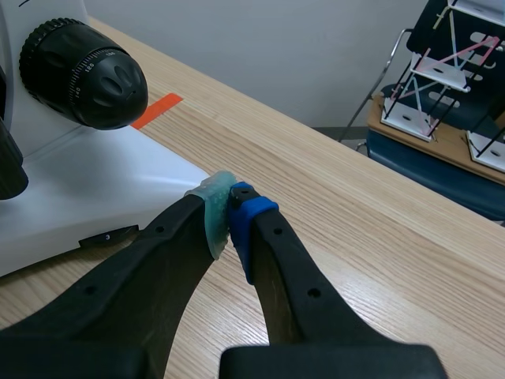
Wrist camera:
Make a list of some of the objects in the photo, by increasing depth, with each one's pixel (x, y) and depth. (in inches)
white microscope: [74, 171]; 8.6 in
orange tape strip: [156, 109]; 14.5 in
dark blue chair: [484, 197]; 32.5 in
brown wooden board: [450, 144]; 35.6 in
dark blue chair: [485, 96]; 38.1 in
dark blue chair: [469, 113]; 38.9 in

